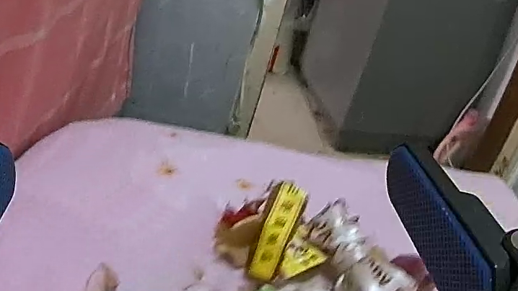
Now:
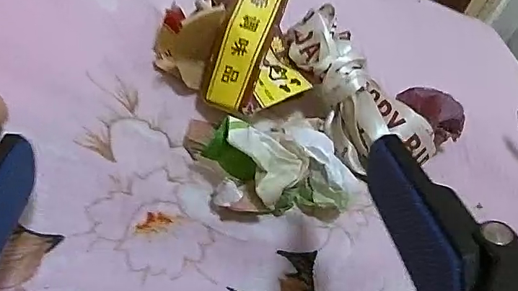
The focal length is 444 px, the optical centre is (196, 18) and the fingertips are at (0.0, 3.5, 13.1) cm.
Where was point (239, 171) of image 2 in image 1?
out of view
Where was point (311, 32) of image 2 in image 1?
[326, 221]
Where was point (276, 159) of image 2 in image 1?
out of view
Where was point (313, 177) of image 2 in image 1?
out of view
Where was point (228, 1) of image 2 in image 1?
[266, 207]
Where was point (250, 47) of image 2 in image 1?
[280, 238]
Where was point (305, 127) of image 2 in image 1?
[317, 288]
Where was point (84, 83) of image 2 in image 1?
[167, 262]
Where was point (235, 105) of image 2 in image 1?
[269, 276]
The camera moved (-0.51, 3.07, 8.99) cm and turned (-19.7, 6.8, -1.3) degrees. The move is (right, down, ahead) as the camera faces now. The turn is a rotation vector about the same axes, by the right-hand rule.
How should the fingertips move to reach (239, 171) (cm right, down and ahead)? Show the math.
Match in image 1: out of view, so can't triangulate
Depth ≈ 13.7 cm
Right of the camera ≈ 1.4 cm
Down from the camera ≈ 4.9 cm
Offset = (right, down, depth) − fingertips = (1.4, 4.9, 13.7) − (0.0, 3.5, 13.1) = (1.4, 1.4, 0.6) cm
Would closing now pinch that exact spot? maybe
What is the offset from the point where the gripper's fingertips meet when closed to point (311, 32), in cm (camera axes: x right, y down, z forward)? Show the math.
Match in image 1: (326, 221)
Lens distortion: too large to triangulate
Depth ≈ 20.5 cm
Right of the camera = (x − centre x) × depth / focal length = (311 − 196) × 20.5 / 444 = 5.3 cm
Down from the camera = (y − centre y) × depth / focal length = (32 − 18) × 20.5 / 444 = 0.6 cm
Offset = (right, down, depth) − fingertips = (5.3, 0.6, 20.5) − (0.0, 3.5, 13.1) = (5.3, -2.9, 7.4) cm
Would closing now pinch that exact spot? no
